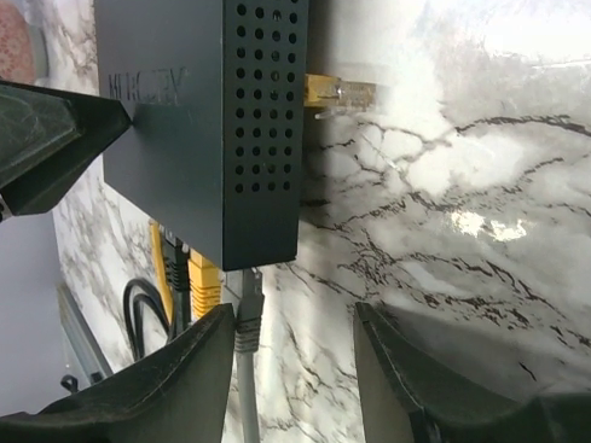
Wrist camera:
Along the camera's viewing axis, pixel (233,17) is 0.12 m out.
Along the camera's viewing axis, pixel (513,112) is 0.10 m out.
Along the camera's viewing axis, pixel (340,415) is 0.17 m out.
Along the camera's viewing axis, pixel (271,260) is 0.14 m out.
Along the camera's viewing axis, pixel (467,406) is 0.07 m out.
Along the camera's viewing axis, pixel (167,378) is 0.09 m out.
